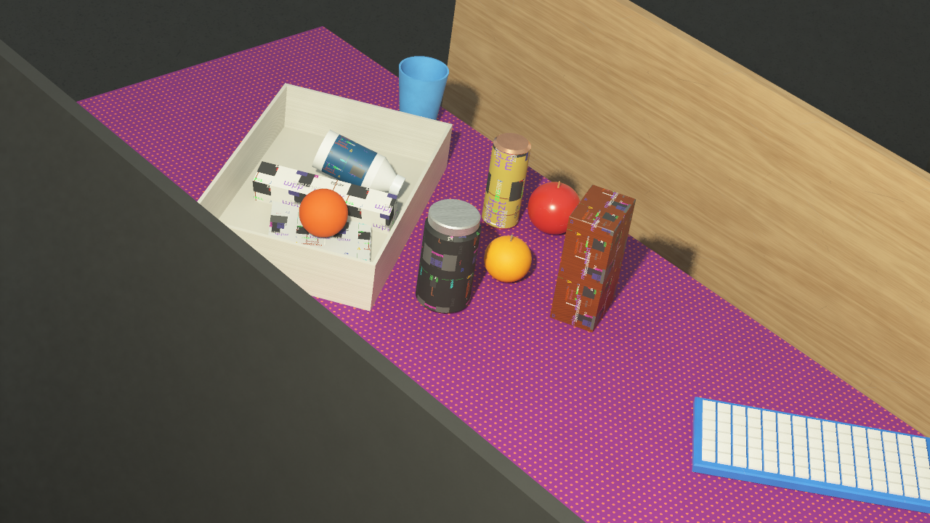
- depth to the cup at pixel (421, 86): 2.53 meters
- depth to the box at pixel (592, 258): 2.19 meters
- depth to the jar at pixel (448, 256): 2.18 meters
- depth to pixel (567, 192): 2.39 meters
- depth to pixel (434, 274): 2.20 meters
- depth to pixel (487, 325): 2.23 meters
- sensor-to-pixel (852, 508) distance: 2.04 meters
